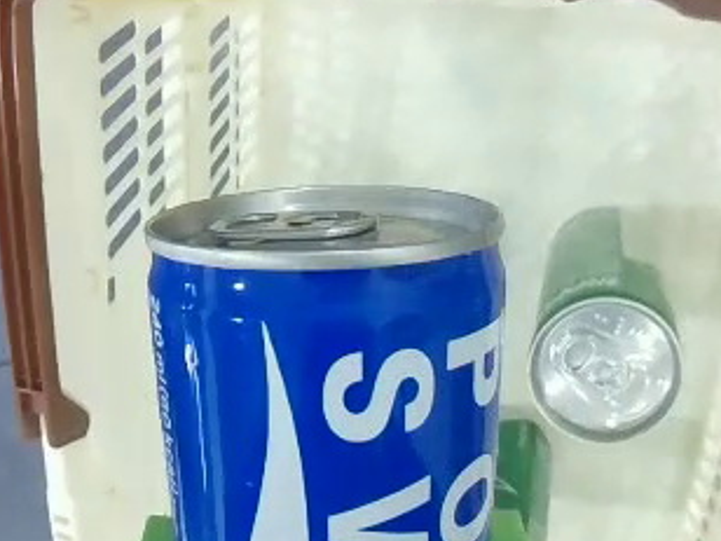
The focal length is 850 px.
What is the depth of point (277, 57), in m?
0.397
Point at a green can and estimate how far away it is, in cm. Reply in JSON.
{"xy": [605, 354], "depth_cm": 26.3}
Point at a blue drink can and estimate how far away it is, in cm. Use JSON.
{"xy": [324, 317], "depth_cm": 9.9}
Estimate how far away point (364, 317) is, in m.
0.099
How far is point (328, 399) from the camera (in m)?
0.102
